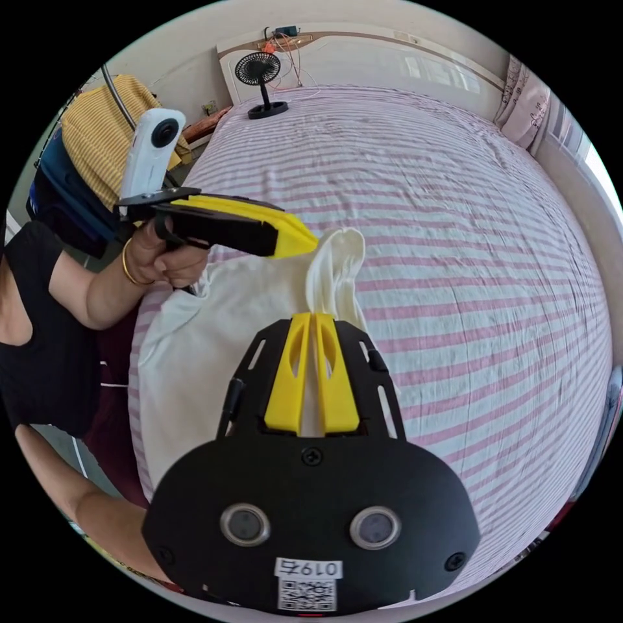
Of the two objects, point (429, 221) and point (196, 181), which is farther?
point (196, 181)

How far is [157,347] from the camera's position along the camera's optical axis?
0.246 m

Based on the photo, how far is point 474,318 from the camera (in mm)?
219

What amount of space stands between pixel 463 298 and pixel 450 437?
209 millimetres

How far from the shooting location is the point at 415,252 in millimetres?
268

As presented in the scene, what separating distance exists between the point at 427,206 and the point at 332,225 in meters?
0.217

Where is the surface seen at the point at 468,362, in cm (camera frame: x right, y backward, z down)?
(22.4, -20.3, 6.8)

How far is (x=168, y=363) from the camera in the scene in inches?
9.44

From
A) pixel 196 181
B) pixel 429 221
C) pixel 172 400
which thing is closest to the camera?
pixel 172 400

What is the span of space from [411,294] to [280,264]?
8.00 inches

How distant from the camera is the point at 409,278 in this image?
25.2 centimetres

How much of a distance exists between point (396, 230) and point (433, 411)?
0.295 m

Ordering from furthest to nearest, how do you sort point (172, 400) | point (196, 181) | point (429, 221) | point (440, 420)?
point (196, 181) → point (429, 221) → point (172, 400) → point (440, 420)

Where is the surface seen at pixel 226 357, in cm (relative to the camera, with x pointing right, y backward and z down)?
(-12.4, -23.7, 5.9)

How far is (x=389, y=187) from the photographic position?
1.050 feet

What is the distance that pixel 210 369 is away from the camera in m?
0.233

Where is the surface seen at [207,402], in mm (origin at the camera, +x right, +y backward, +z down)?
(-154, -220, 125)

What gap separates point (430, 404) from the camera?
0.637 ft

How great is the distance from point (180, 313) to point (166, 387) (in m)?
0.126

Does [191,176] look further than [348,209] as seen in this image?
Yes

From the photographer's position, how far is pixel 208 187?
387 millimetres

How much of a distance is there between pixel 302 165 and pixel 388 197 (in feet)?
0.766
